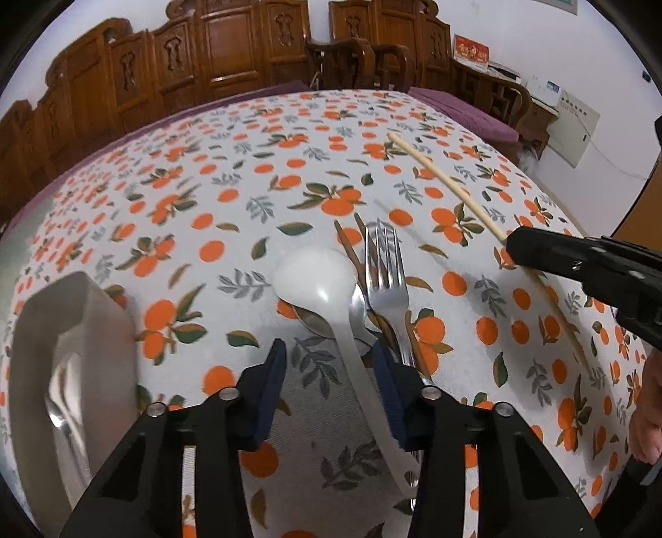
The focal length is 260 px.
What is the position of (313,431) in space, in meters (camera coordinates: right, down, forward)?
(-0.009, 0.079, 0.117)

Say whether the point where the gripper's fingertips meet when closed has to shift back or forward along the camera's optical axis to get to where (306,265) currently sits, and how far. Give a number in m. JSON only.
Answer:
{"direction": "forward", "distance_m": 0.024}

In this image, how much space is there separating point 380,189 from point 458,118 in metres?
0.745

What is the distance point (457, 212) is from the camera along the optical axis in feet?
0.722

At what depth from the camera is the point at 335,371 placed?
0.137 metres

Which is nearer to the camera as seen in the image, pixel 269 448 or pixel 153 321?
pixel 269 448

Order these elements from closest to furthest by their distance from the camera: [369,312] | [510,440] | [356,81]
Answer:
[510,440] → [369,312] → [356,81]

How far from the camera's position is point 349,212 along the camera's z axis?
21.0 centimetres

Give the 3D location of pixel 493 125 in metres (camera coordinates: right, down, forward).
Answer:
(0.633, -0.604, 0.696)

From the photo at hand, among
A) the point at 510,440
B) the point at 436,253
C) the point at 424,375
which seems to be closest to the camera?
the point at 510,440

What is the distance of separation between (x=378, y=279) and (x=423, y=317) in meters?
0.039

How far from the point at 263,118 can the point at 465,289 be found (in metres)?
0.386

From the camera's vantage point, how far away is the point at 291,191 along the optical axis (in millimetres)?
225

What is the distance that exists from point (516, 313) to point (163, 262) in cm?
28.4

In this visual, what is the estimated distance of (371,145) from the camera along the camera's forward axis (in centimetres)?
28.7

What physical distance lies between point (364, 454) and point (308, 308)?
0.286 feet

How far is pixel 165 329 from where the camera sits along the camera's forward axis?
0.145 meters

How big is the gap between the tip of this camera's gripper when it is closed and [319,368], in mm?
17

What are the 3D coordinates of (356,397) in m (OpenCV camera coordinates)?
(0.014, 0.064, 0.129)

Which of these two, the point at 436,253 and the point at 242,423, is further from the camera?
the point at 436,253

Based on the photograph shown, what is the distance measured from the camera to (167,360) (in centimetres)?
13.3

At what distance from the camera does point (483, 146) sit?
333mm

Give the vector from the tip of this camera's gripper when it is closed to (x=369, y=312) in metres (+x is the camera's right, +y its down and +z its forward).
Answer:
(0.025, -0.015, 0.029)

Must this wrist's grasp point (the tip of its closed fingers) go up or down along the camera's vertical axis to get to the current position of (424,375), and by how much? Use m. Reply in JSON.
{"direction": "down", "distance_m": 0.019}

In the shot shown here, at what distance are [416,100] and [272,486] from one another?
2.226 ft

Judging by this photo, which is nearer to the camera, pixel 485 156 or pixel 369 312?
pixel 369 312

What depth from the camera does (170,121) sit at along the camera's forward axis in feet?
2.236
